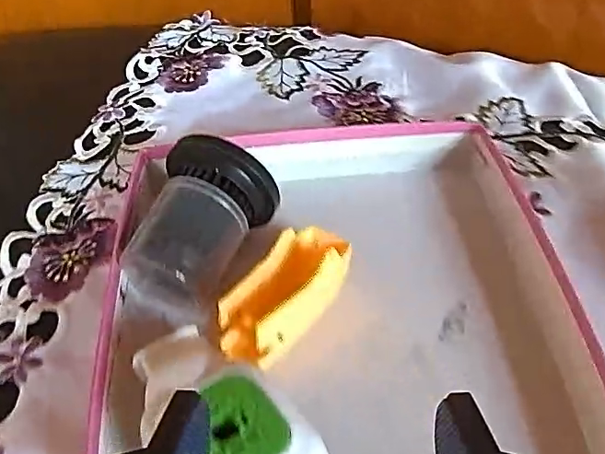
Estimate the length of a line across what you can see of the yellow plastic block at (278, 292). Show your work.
Actual size ≈ 3.3 cm
Endpoints: (253, 269), (313, 323)
Apparent size = sqrt((313 - 253)^2 + (323 - 269)^2) = 81 px
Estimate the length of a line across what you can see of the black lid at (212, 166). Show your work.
Actual size ≈ 5.4 cm
Endpoints: (176, 144), (277, 206)
Apparent size = sqrt((277 - 176)^2 + (206 - 144)^2) = 119 px
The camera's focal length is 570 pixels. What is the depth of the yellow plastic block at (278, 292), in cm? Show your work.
Depth = focal length * actual size / apparent size = 570 * 3.3 / 81 = 23.2 cm
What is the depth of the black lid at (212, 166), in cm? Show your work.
Depth = focal length * actual size / apparent size = 570 * 5.4 / 119 = 25.9 cm
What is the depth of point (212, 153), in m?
0.24
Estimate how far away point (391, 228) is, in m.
0.28
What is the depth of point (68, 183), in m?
0.32
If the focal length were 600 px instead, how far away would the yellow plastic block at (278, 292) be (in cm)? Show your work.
Depth = focal length * actual size / apparent size = 600 * 3.3 / 81 = 24.4 cm
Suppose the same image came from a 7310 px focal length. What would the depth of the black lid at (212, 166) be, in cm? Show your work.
Depth = focal length * actual size / apparent size = 7310 * 5.4 / 119 = 331.7 cm
